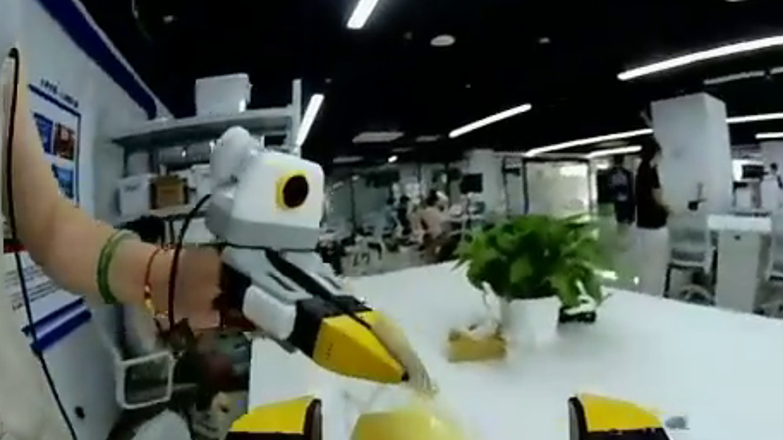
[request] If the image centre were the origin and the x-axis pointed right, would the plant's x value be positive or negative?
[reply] Positive.
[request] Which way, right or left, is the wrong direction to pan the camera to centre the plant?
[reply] Left.
